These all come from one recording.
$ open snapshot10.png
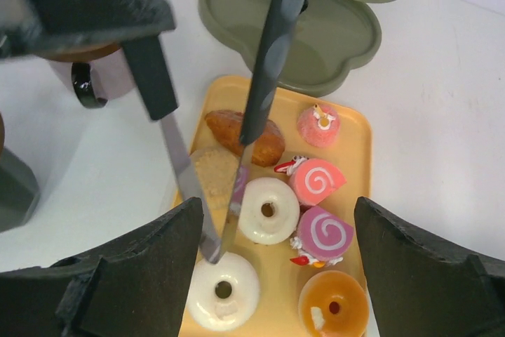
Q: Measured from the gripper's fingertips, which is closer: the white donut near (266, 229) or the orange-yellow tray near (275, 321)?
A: The white donut
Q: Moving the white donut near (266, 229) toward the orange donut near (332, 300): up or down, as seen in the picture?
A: Down
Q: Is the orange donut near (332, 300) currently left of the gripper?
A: No
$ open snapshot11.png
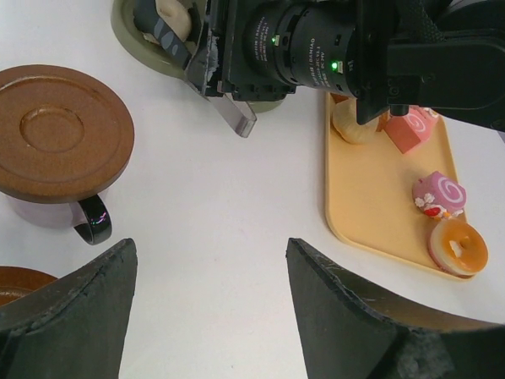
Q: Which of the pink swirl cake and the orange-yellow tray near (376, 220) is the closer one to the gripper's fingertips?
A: The orange-yellow tray
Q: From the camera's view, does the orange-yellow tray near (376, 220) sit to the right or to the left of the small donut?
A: Left
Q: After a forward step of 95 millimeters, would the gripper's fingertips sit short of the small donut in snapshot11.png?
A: Yes
